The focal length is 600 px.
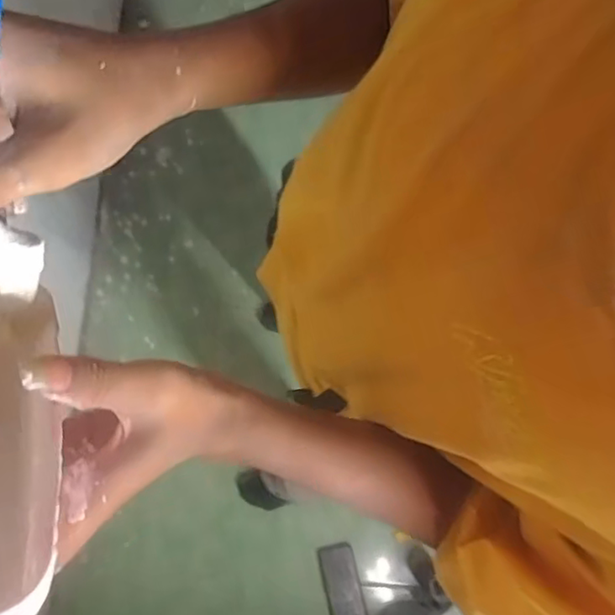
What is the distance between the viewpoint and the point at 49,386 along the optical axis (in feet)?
0.796

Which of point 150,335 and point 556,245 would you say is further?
point 150,335

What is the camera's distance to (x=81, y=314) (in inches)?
53.71

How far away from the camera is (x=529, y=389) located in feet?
0.757

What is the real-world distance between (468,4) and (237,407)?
220 mm

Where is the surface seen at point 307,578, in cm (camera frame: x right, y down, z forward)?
(-0.3, 61.1, 139.4)

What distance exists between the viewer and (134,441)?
0.927 ft

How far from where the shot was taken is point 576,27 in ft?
0.629

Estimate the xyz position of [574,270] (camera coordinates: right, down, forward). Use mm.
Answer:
(87, -12, 202)

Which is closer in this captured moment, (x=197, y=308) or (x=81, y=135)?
(x=81, y=135)

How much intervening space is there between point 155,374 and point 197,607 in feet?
4.031

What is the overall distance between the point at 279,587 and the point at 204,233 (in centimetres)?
83.6

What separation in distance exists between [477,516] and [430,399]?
10.0 cm

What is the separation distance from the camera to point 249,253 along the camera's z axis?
1499 millimetres

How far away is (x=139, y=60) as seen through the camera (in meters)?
0.257

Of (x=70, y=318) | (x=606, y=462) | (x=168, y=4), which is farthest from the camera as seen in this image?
(x=168, y=4)

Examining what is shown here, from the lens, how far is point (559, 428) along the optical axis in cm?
22.6

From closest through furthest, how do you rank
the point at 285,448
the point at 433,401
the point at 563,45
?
the point at 563,45, the point at 433,401, the point at 285,448

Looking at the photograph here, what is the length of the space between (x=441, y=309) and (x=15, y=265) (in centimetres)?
18.9

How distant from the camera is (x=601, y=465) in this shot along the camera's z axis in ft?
0.722

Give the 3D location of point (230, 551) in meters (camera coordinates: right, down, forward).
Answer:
(-0.175, 0.548, 1.377)

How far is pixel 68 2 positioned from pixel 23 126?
6.637ft

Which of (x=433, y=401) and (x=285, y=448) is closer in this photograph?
(x=433, y=401)
